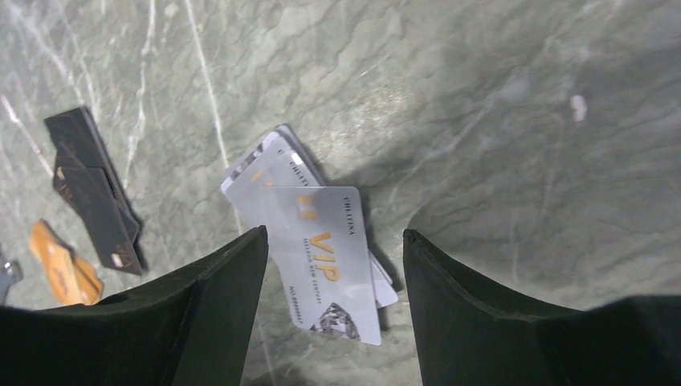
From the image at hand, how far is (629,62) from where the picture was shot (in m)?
0.099

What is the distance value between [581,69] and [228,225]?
18.0 cm

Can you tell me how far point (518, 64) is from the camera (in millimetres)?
112

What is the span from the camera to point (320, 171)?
161 mm

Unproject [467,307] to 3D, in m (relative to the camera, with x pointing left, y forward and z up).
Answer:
(-0.024, 0.068, -0.023)

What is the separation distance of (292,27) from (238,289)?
103 mm

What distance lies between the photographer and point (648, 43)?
0.316 feet

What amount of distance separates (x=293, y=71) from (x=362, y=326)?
0.127 metres

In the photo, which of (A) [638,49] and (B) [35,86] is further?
(B) [35,86]

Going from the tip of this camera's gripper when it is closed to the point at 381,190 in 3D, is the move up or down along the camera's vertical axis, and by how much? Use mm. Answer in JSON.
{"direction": "up", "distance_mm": 19}

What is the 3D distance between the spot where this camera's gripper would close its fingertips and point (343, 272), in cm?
2.8

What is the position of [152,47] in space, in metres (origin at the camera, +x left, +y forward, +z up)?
(0.100, 0.178, 0.074)

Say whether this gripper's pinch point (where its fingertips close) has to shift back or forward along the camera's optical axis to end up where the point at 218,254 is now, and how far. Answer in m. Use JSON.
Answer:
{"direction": "back", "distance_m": 0.040}

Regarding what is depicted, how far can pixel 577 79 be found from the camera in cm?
10.6

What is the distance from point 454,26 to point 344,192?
77 mm

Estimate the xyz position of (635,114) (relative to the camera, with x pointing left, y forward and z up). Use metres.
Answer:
(-0.086, 0.103, 0.023)

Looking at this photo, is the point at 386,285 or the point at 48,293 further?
the point at 48,293

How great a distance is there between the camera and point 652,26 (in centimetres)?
9.5

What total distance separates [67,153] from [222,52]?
6.64 inches

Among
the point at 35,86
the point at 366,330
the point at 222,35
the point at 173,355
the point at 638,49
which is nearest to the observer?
the point at 173,355

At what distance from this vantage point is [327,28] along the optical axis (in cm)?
13.4

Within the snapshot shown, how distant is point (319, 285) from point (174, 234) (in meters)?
0.114

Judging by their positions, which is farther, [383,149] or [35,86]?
[35,86]

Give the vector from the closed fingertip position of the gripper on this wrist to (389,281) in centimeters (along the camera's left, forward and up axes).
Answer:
(-2.5, 1.3, -2.3)

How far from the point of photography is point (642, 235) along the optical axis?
0.114 meters

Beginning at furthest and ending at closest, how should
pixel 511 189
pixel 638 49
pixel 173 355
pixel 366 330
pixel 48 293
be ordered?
pixel 48 293 → pixel 366 330 → pixel 511 189 → pixel 638 49 → pixel 173 355

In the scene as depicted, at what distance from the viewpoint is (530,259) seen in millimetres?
133
